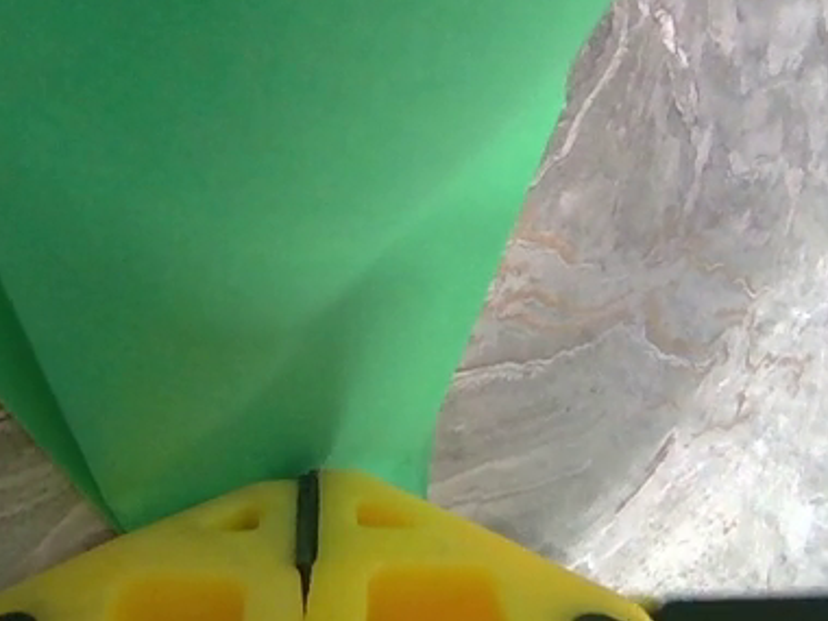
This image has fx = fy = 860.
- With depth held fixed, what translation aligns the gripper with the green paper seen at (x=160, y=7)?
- Shift 0.011 m left and 0.057 m up.
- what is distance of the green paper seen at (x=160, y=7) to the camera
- Roughly 0.064 m from the viewpoint.
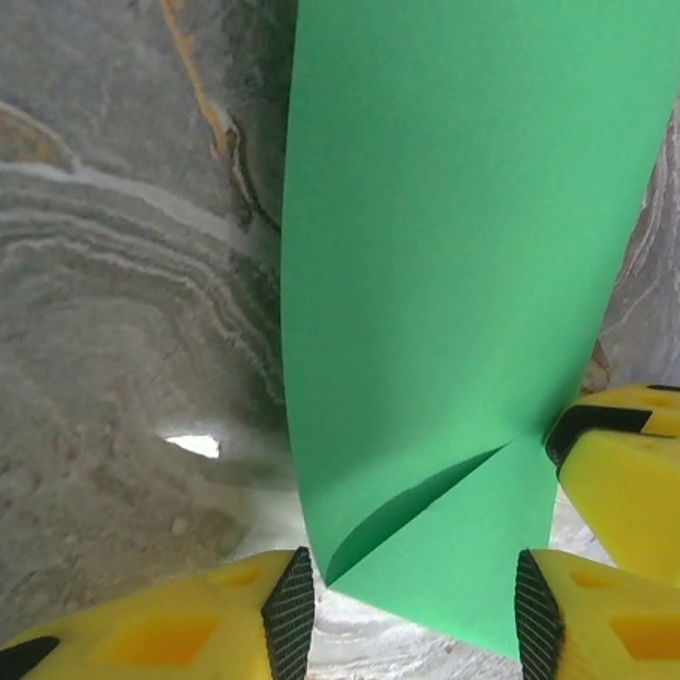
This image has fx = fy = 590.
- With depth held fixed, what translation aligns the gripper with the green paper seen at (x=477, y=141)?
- Shift 0.009 m right and 0.063 m up.
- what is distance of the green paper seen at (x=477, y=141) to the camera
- Roughly 0.092 m from the viewpoint.
